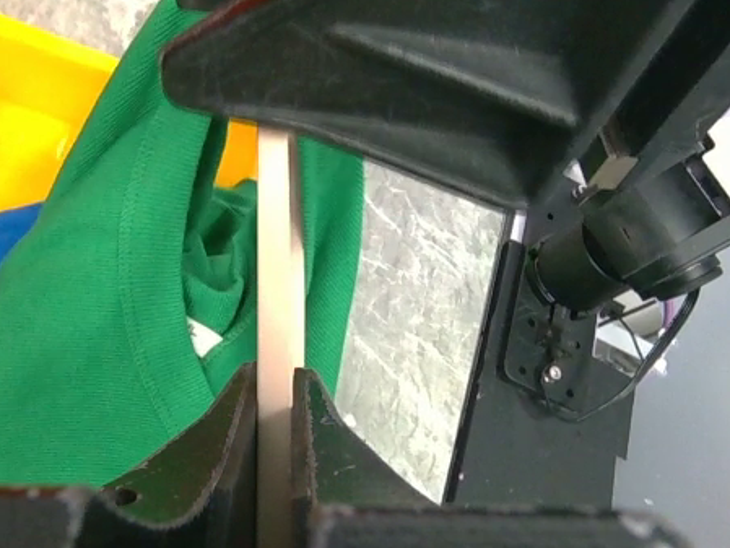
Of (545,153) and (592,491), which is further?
(592,491)

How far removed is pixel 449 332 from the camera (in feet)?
1.493

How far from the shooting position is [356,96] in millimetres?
123

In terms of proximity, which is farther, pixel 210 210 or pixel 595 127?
pixel 210 210

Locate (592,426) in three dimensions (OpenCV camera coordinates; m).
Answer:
(0.162, 0.110, 0.465)

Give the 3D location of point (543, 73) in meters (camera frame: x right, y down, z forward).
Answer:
(0.031, -0.035, 0.115)

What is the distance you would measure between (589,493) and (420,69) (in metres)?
0.401

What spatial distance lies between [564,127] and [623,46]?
18 mm

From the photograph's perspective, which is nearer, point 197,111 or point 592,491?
point 197,111

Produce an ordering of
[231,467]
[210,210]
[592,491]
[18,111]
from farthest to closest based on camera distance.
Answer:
1. [592,491]
2. [18,111]
3. [210,210]
4. [231,467]

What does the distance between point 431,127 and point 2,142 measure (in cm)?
34.9

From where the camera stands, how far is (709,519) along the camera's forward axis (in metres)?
0.473

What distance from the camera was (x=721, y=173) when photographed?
0.374m

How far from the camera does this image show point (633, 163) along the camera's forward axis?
132 mm

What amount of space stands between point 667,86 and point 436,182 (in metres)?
0.044

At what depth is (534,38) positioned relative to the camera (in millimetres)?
112

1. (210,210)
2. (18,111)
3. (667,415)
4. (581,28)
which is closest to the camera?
(581,28)

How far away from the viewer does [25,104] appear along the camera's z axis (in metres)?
0.391

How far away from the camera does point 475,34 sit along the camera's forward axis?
0.112 meters

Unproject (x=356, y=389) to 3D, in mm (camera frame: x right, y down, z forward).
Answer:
(-6, 74, 407)

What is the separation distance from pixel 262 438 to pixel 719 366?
539 millimetres

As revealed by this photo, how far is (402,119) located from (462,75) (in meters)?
0.018

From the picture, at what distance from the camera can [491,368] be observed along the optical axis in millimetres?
454
